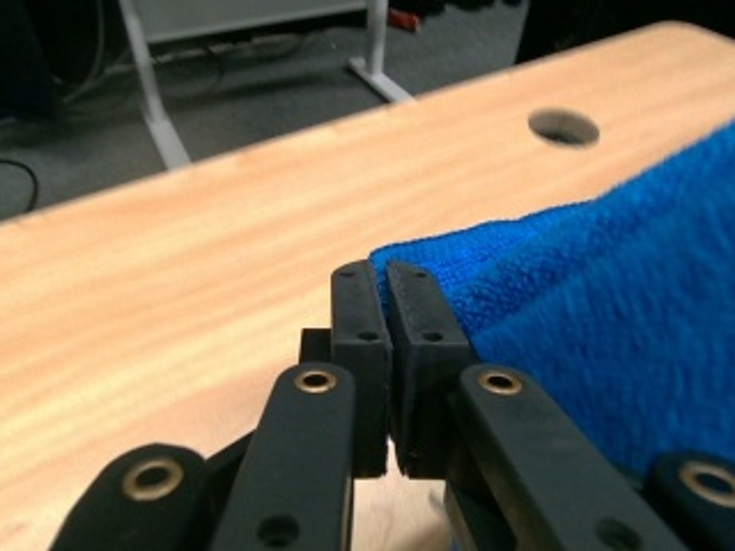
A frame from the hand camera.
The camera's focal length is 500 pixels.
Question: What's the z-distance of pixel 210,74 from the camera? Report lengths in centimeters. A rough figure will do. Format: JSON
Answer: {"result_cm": 170}

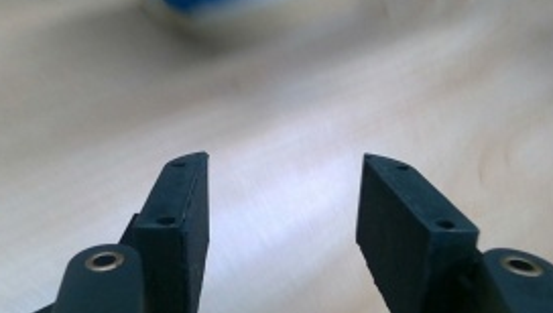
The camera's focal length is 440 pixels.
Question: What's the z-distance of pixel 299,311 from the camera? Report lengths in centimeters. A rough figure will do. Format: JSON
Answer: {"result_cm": 16}

